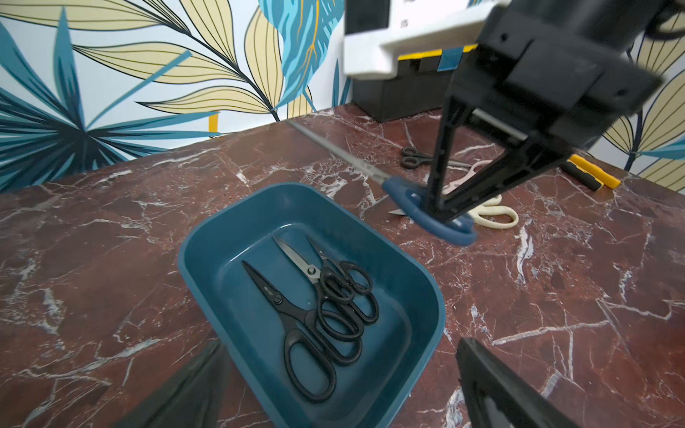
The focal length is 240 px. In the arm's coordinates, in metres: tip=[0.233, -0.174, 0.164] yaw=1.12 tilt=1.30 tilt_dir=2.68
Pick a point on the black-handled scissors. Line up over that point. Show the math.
Black-handled scissors: at (291, 314)
Spot straight below the gripper: (332, 423)
Error right in the picture ~ -0.046 m
Error up in the picture ~ 0.084 m
Picture right, in the arm's axes = (cos(yaw), sin(yaw)) = (cos(1.12), sin(1.12)) = (0.436, 0.900)
Picture up, in the arm's axes = (-sin(yaw), cos(yaw)) = (-0.900, 0.436)
Move = error right * picture right + error up * picture up = -0.046 * (0.436, 0.900) + 0.084 * (-0.900, 0.436) = (-0.096, -0.005) m
Goal = tip + move = (0.233, -0.174) + (-0.096, -0.005) = (0.137, -0.179) m
Length of the move = sqrt((-0.096)**2 + (-0.005)**2) = 0.096 m
Already lined up (within 0.02 m)? 0.096 >= 0.02, so no
